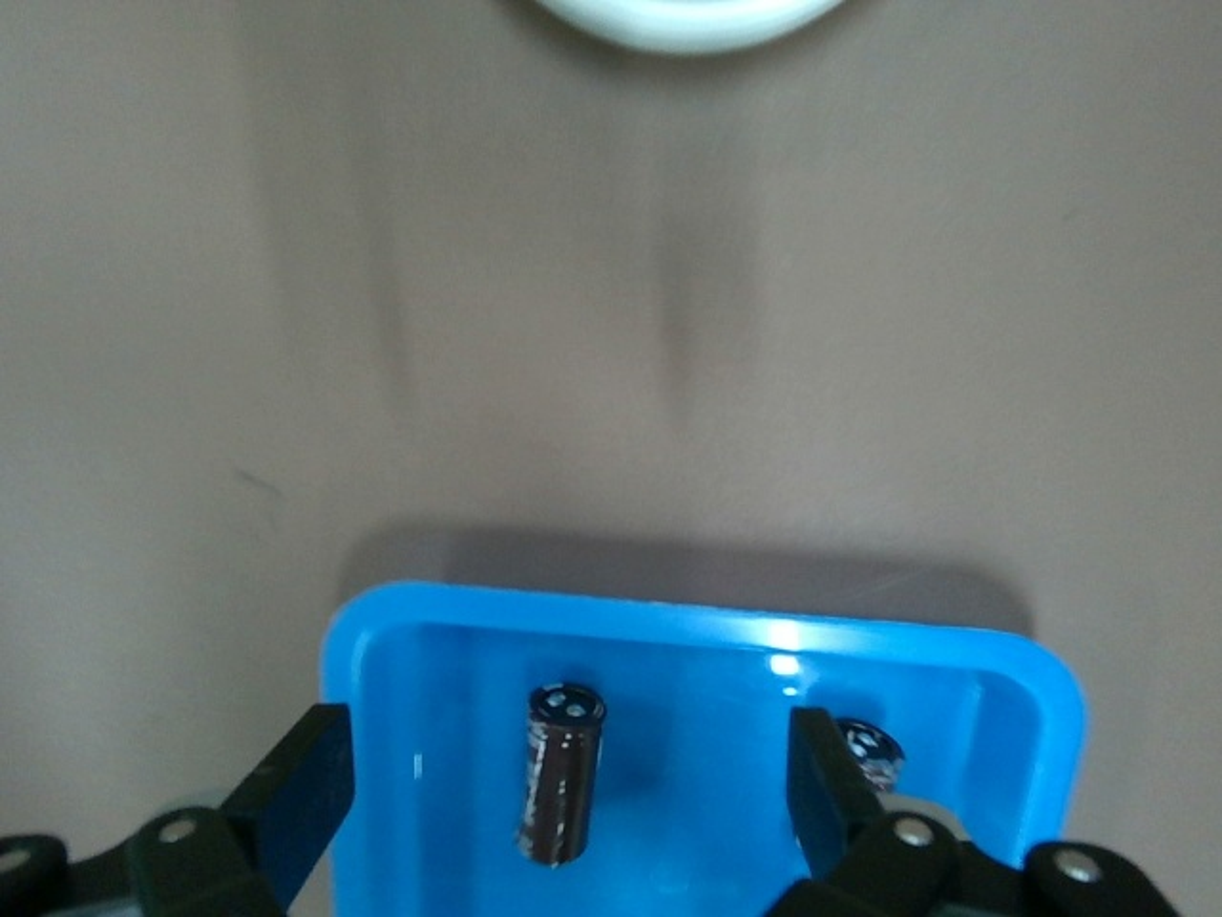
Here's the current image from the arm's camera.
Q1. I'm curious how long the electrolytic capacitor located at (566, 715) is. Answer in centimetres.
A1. 6.7

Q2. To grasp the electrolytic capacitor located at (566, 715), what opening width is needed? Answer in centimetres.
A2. 2.3

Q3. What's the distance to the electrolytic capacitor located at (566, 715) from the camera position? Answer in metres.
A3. 0.263

